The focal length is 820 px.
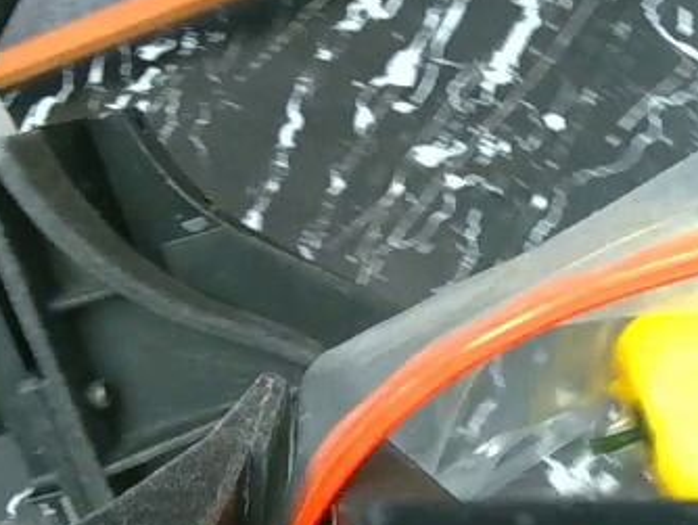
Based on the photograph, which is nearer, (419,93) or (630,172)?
(630,172)

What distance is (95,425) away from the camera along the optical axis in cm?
18.6

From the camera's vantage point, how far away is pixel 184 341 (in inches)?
7.51

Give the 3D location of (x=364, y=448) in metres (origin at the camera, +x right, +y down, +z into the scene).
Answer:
(0.002, 0.023, 0.100)

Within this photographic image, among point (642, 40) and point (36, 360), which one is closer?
point (36, 360)

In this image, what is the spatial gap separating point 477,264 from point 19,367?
0.679 feet

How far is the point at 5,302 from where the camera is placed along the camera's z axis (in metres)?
0.188

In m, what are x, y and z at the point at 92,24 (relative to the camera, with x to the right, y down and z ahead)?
(-0.143, -0.133, 0.461)

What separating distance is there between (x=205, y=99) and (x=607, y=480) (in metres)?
0.278

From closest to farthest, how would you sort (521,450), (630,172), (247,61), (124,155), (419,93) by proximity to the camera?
(124,155), (521,450), (630,172), (419,93), (247,61)

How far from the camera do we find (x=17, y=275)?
0.175m

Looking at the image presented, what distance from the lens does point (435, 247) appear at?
0.357 m

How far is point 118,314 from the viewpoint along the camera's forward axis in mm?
189

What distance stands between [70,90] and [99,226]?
1.085 ft

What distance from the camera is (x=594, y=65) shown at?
0.350m

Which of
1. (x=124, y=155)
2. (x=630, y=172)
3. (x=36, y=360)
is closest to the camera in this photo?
(x=36, y=360)

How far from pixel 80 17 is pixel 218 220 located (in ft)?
0.991

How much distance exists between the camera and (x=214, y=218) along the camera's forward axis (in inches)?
9.98

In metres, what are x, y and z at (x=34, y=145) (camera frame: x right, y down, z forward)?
(-0.070, -0.026, 0.183)

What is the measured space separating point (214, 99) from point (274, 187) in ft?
0.226

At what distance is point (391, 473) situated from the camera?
92mm

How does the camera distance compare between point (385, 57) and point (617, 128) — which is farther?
point (385, 57)

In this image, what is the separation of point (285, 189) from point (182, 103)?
89 mm
